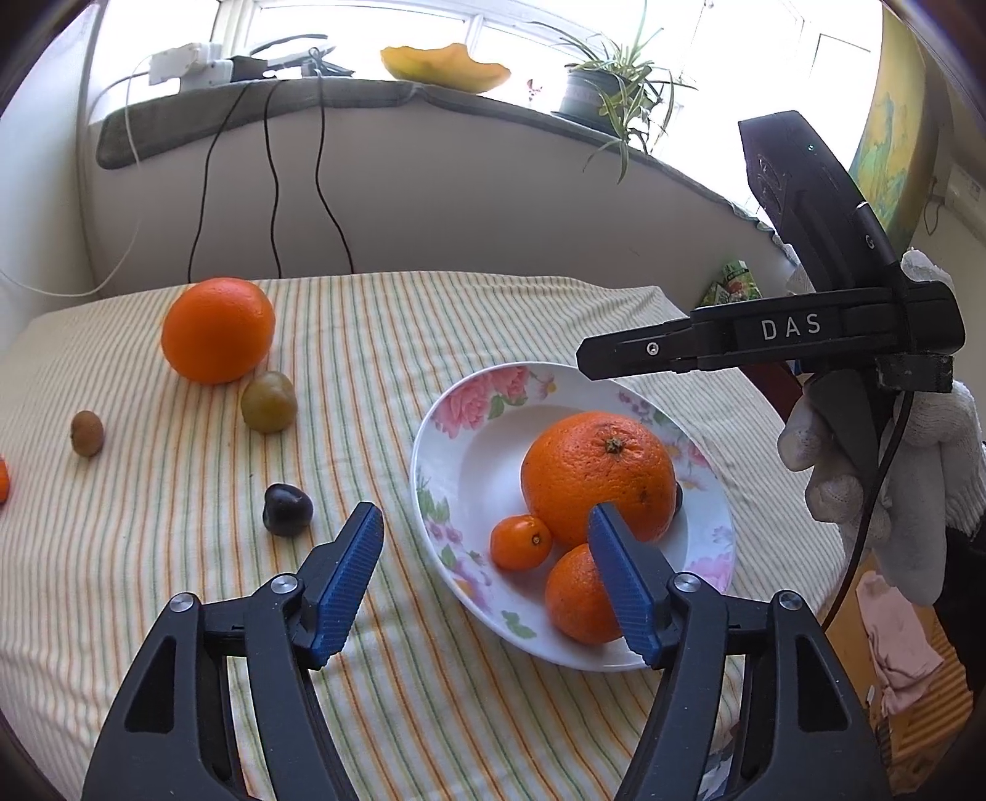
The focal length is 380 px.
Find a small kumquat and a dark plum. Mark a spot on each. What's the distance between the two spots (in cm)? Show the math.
Small kumquat: pixel (519, 541), depth ≈ 14.2 cm
Dark plum: pixel (287, 509), depth ≈ 13.9 cm
Gap in the image plane ≈ 9.7 cm
Depth gap = 14.2 − 13.9 = 0.3 cm
Total distance = √(gap in the image plane² + depth gap²) = √(9.7² + 0.3²) = 9.7 cm
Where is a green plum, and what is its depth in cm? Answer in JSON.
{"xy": [268, 402], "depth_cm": 17.1}
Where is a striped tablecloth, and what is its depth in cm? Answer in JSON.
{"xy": [432, 321], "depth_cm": 29.4}
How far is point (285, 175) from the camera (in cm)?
33.1
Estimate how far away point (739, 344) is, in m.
0.097
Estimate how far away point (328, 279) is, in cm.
30.3
